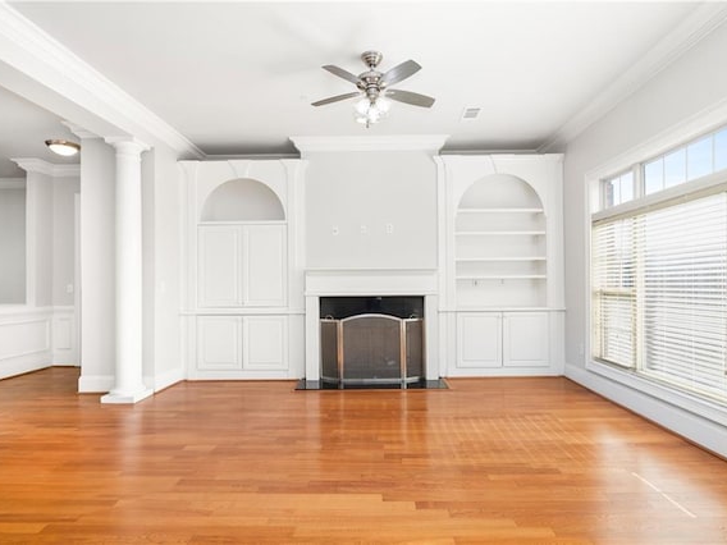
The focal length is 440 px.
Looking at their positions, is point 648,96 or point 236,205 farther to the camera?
point 236,205

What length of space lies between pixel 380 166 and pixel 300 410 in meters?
2.87

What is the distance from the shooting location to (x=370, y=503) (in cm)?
226

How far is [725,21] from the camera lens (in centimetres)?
263

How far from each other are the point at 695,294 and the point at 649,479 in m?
1.34

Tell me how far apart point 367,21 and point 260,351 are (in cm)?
369

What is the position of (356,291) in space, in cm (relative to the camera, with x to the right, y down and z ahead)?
(-8, 21, 498)

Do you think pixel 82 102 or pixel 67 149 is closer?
pixel 82 102

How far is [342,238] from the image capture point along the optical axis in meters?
5.24

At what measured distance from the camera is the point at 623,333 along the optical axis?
3990 millimetres

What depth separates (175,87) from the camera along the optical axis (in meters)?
3.76

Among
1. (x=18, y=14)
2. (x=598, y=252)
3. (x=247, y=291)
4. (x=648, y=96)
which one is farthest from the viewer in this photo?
(x=247, y=291)

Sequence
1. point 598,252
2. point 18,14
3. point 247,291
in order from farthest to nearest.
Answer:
point 247,291 > point 598,252 > point 18,14

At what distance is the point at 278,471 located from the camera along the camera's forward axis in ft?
8.76

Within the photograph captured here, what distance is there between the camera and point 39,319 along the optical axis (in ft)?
19.8

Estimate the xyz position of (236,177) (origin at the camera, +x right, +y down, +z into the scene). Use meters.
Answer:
(-1.51, -1.13, 5.27)

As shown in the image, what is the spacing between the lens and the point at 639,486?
94.2 inches

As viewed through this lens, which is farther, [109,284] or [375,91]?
[109,284]

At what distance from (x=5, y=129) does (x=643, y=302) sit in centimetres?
647

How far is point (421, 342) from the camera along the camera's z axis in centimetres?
507

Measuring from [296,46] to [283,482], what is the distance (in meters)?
2.83

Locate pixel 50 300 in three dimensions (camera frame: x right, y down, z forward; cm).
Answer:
(-433, 38, 619)

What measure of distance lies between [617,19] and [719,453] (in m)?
2.81
